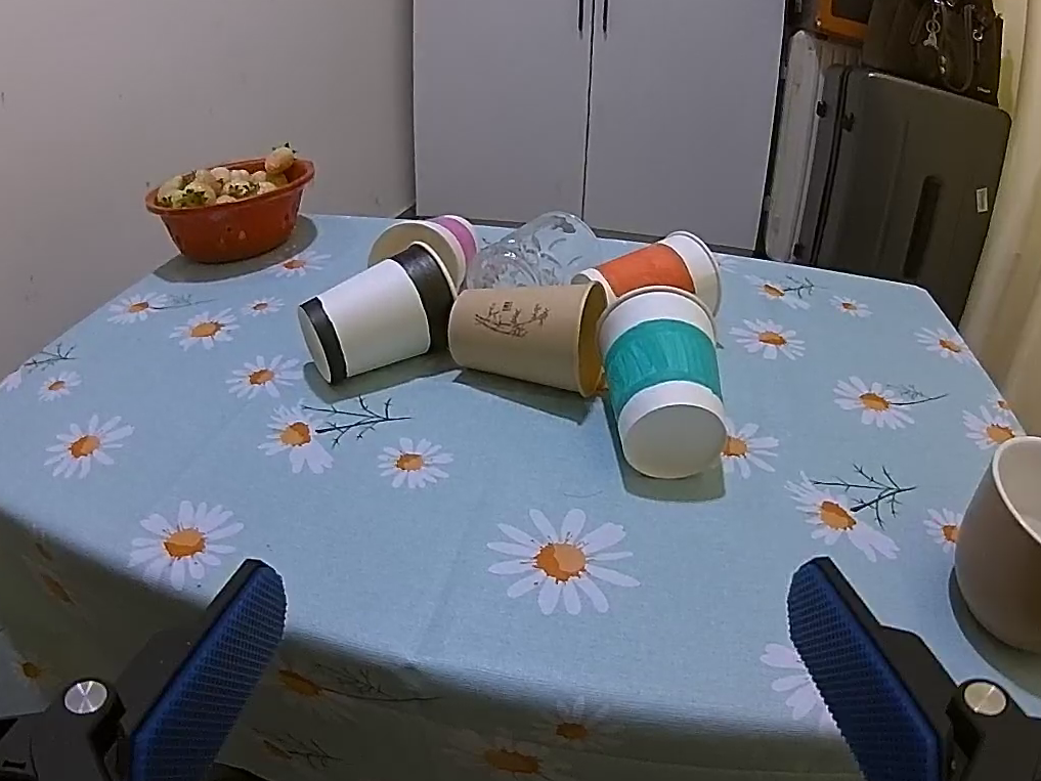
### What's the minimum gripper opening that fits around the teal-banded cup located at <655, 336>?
Roughly 5.9 centimeters.

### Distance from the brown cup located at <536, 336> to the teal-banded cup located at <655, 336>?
That's roughly 7.0 centimeters.

